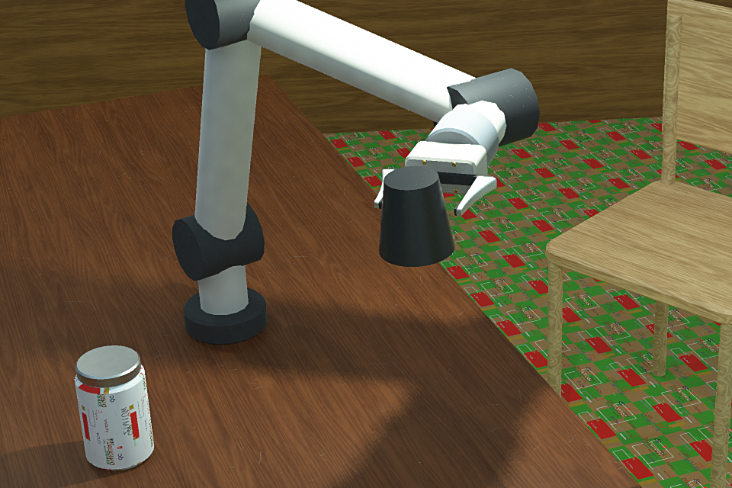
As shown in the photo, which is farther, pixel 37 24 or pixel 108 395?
pixel 37 24

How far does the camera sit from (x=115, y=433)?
5.833 feet

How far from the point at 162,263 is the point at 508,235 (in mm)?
1841

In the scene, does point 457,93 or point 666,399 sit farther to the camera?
point 666,399

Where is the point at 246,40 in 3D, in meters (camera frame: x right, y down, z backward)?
(-0.141, -0.242, -1.808)

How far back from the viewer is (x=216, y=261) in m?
2.011

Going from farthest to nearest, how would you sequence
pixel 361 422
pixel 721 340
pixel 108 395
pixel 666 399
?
pixel 666 399 > pixel 721 340 > pixel 361 422 > pixel 108 395

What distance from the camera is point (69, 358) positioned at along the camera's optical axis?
6.720 ft

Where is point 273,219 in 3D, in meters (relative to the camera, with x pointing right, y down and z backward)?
(-0.146, -0.038, -2.409)

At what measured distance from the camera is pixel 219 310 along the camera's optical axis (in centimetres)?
206.3

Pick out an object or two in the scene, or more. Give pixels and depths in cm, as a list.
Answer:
- cup (414,219): 155.2 cm

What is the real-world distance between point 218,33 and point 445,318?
0.557 metres

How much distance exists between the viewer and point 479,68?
460.1cm

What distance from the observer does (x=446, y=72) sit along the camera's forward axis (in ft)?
5.838

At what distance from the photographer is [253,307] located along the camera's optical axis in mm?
2080

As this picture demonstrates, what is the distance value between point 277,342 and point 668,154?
1.319m

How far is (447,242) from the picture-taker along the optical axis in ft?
5.181

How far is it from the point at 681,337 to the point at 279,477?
1898mm
